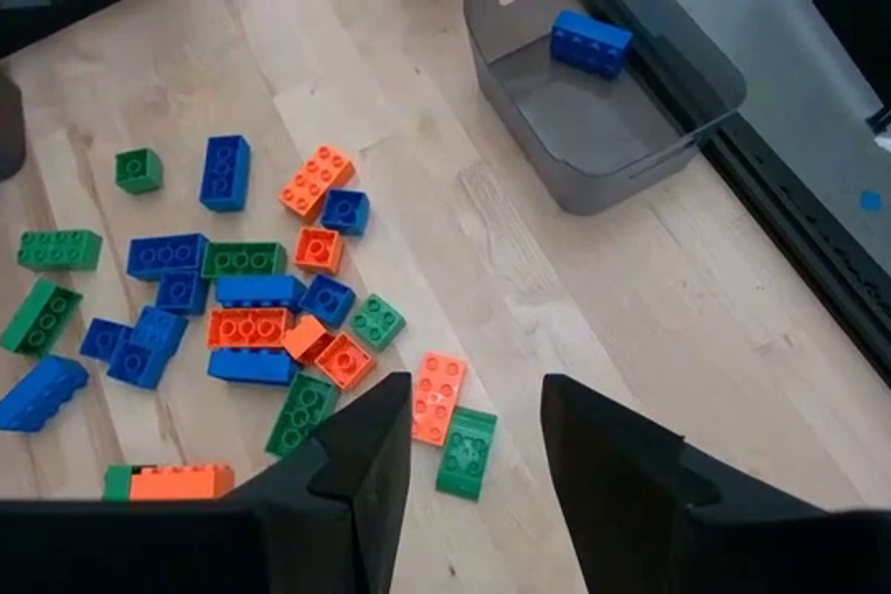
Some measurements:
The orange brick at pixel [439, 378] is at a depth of 39.6 centimeters.
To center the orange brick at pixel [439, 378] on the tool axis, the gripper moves 0.7 centimeters to the left and 13.8 centimeters down.
